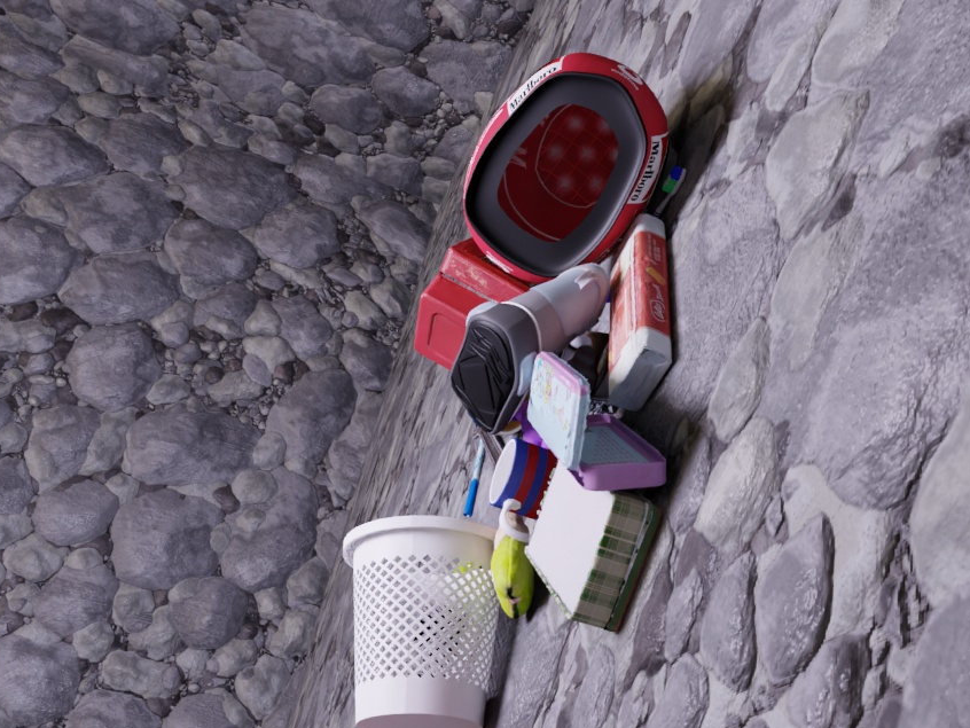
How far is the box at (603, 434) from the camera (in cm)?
92.6
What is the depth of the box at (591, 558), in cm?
93.4
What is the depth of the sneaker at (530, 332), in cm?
113.8
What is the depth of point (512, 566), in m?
1.081
